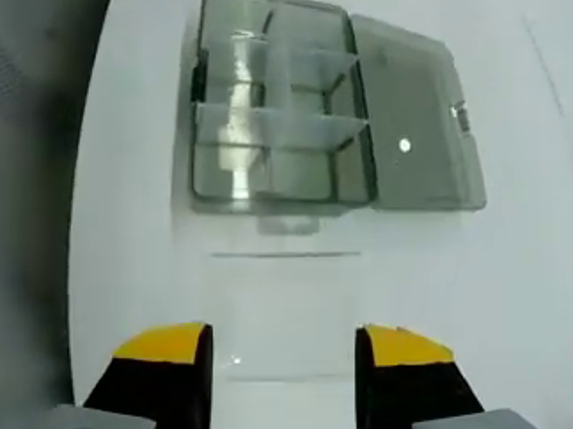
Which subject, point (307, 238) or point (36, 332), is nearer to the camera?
point (36, 332)

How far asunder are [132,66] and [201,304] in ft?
0.59

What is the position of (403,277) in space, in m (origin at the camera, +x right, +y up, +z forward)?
(0.090, -0.050, 0.279)

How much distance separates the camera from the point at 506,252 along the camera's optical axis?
31.8 centimetres

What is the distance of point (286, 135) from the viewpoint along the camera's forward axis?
0.830 ft

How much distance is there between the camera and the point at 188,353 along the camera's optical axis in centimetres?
9.2

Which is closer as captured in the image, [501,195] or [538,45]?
[501,195]

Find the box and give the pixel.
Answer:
(284, 100)

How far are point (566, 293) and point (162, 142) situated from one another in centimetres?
44.1

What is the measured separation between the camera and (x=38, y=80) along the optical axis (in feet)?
0.72

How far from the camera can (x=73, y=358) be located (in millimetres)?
199

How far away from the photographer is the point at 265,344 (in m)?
0.24

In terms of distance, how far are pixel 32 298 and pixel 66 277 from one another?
3.4 centimetres

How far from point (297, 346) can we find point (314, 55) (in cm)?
19.9

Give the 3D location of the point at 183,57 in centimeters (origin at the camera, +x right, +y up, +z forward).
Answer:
(-8.0, 11.9, 26.4)

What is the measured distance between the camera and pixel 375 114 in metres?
0.27

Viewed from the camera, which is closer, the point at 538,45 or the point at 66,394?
the point at 66,394

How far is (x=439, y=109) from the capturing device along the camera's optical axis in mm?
300
